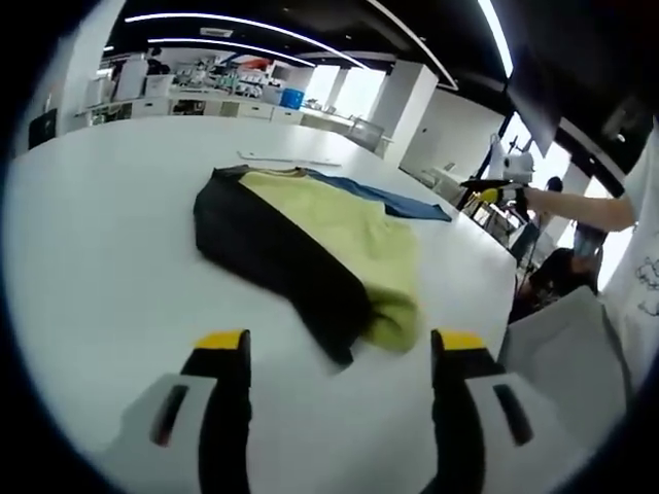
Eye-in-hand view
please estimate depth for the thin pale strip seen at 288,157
~51.9 cm
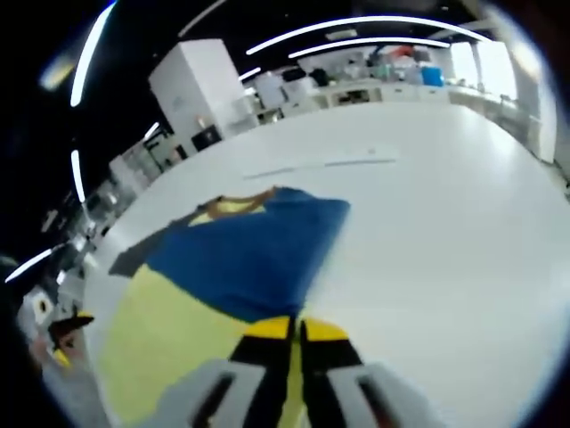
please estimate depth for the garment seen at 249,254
~19.5 cm
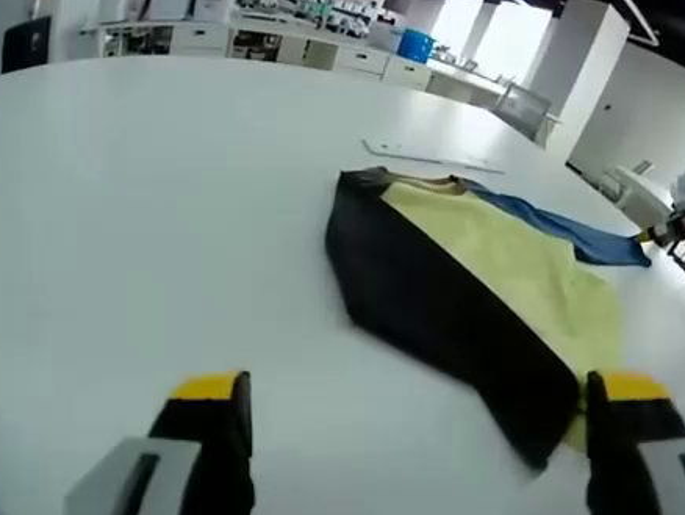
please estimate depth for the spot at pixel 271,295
~23.2 cm
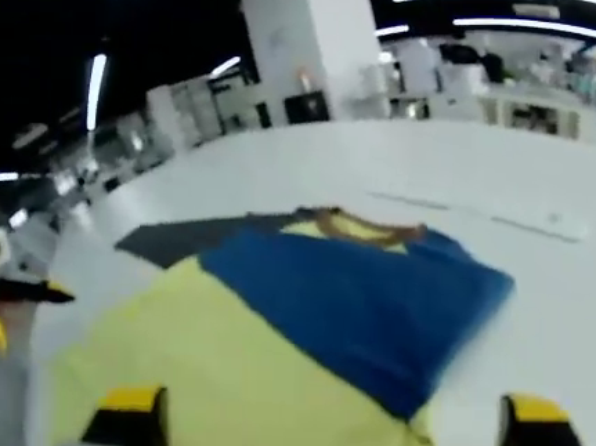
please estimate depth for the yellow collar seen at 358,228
~33.3 cm
